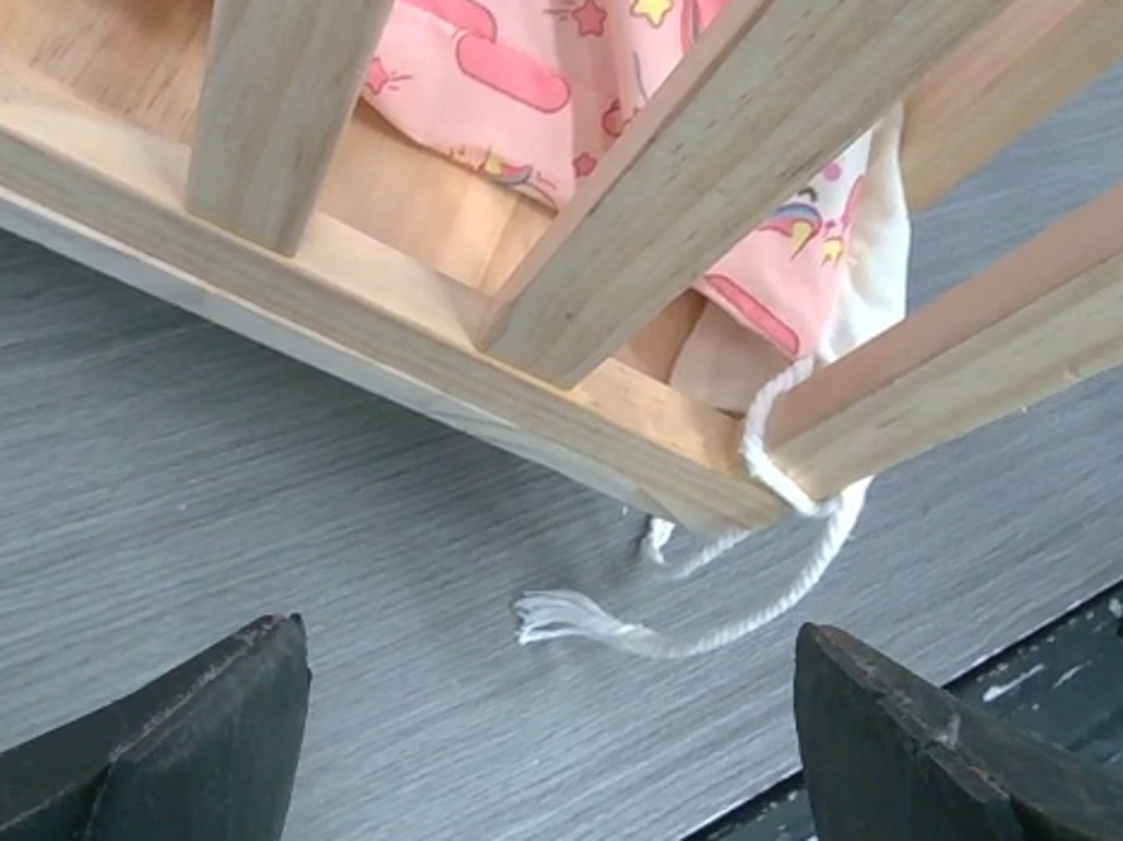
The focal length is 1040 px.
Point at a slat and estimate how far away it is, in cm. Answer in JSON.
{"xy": [852, 13], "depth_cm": 13.6}
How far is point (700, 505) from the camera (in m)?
0.283
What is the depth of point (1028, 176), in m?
0.550
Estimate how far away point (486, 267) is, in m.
0.279
